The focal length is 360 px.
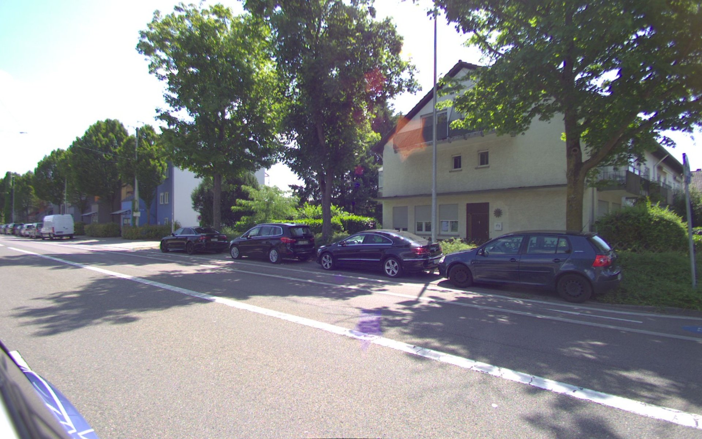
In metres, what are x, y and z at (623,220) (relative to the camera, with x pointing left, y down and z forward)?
(-9.55, 0.07, 12.55)

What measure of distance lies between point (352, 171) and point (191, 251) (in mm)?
9328

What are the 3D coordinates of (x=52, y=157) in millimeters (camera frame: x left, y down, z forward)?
(44769, -9063, 55679)

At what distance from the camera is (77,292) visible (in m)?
7.82

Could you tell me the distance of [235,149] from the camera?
2415 centimetres

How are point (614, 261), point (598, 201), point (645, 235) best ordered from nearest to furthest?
1. point (614, 261)
2. point (645, 235)
3. point (598, 201)

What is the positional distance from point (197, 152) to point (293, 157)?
29.9 feet

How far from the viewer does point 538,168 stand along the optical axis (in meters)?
17.2

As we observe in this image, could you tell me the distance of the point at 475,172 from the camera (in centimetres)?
1963

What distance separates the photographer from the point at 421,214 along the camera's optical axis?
2232 centimetres

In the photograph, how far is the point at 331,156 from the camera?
16.0 metres

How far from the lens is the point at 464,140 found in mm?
19050

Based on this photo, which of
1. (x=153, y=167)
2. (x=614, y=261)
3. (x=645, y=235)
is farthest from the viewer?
(x=153, y=167)

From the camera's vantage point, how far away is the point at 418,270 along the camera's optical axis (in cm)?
1064

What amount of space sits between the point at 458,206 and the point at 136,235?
3036 centimetres

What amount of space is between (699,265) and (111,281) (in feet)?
46.2

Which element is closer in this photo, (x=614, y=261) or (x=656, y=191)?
(x=614, y=261)

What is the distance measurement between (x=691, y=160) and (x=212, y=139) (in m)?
21.3

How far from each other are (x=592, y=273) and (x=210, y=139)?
68.5 feet

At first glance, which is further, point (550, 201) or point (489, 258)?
point (550, 201)

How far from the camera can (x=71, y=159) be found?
41606 mm

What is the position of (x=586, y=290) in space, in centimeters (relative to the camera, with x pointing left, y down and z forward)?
(-506, 148, 765)
